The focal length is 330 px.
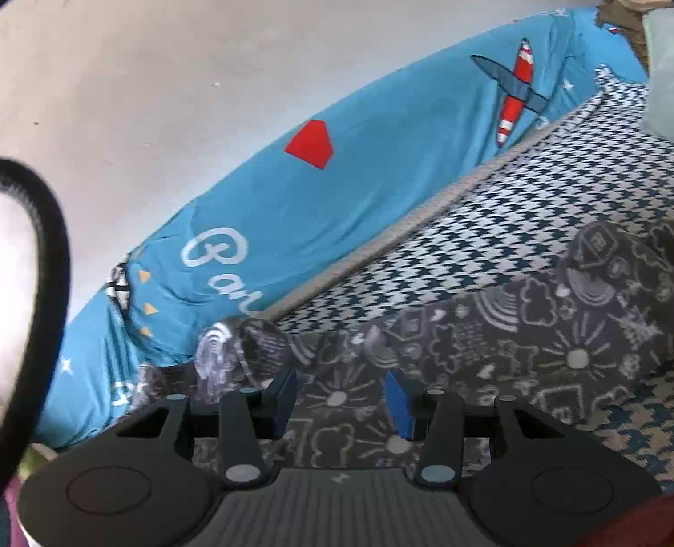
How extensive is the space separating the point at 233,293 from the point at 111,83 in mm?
369

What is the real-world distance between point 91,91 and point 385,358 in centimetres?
53.1

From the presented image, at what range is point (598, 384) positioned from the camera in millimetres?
141

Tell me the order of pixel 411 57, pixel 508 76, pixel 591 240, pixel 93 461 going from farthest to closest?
pixel 411 57 > pixel 508 76 > pixel 591 240 > pixel 93 461

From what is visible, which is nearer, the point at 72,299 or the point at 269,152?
the point at 269,152

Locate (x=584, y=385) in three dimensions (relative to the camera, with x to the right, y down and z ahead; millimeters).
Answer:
(146, 63, 146)

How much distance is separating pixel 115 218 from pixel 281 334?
35.2cm

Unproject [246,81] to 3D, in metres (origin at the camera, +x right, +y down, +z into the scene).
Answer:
(-0.124, -0.270, 0.395)

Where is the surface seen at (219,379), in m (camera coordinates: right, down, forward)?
(-0.113, 0.100, 0.294)

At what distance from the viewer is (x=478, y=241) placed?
11.97 inches

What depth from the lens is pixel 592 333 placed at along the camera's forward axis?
0.167 meters

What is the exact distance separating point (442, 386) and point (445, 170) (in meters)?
0.282

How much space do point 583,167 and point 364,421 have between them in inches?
13.92

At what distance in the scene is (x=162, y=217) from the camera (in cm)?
44.7

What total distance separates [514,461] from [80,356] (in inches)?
23.00

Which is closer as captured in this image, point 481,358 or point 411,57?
point 481,358

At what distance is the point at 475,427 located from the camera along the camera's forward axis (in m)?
0.078

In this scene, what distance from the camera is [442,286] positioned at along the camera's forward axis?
11.38 inches

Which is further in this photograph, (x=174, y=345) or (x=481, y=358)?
(x=174, y=345)

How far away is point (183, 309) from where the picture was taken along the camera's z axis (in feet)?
1.324

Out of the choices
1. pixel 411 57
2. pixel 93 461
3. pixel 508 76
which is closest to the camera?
pixel 93 461

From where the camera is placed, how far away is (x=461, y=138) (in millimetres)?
384

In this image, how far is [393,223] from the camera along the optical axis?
1.290 feet
